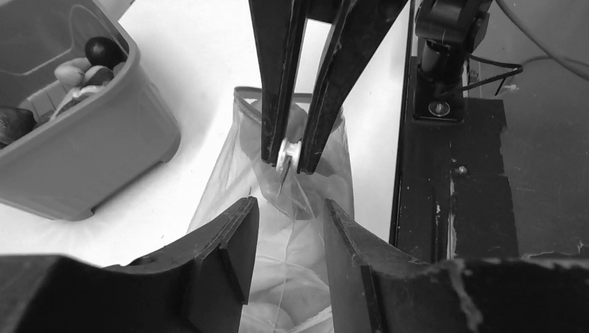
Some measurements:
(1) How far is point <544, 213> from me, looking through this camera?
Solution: 35.5 centimeters.
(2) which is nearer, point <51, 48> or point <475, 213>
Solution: Point <475, 213>.
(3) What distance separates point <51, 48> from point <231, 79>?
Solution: 35.8 centimeters.
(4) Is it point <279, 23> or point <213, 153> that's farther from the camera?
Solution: Point <213, 153>.
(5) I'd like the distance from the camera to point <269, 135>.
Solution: 13.2 centimeters.
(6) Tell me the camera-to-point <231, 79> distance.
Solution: 56.7 centimeters.
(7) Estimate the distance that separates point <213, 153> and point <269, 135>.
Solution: 37.1 centimeters.
